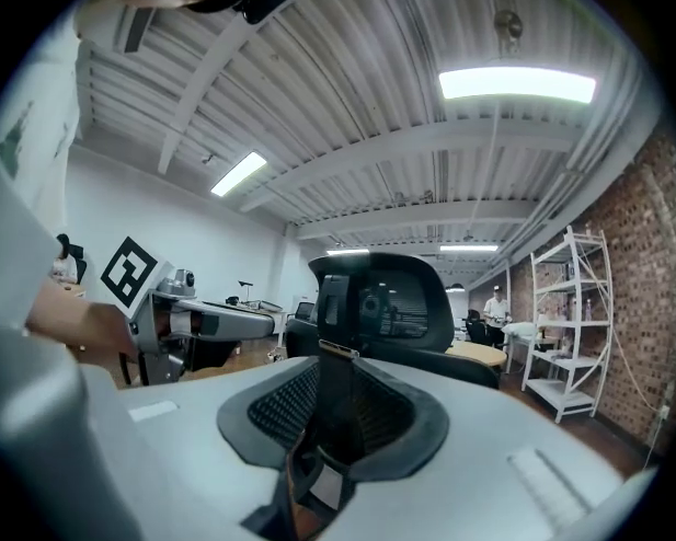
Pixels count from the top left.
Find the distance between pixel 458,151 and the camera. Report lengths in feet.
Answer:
5.0
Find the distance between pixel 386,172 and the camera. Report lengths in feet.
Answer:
7.2
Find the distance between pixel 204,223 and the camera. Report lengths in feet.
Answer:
8.5
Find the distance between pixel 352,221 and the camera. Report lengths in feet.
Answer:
11.4
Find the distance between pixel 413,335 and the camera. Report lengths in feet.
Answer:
0.8
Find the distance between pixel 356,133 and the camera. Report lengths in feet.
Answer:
5.4
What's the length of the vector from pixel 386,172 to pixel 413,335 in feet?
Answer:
8.4
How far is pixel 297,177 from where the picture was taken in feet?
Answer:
7.3
